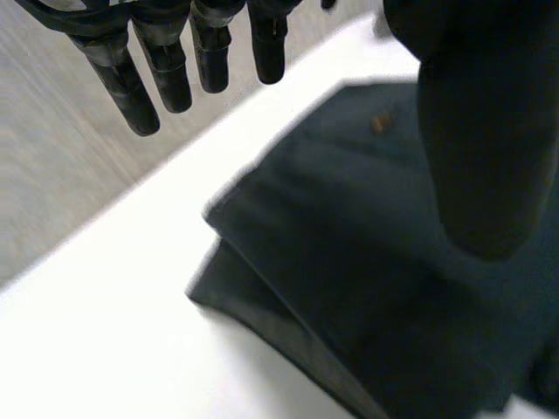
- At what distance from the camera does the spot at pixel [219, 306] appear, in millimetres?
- Approximately 248mm.
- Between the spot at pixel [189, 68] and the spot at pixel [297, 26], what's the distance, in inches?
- Looks like 11.1in.
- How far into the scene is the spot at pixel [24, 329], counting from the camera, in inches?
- About 15.1in from the camera.
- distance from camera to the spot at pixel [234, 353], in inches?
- It's about 8.5in away.
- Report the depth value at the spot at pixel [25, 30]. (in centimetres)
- I'd say 49.8cm.
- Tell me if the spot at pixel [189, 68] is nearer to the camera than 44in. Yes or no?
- yes
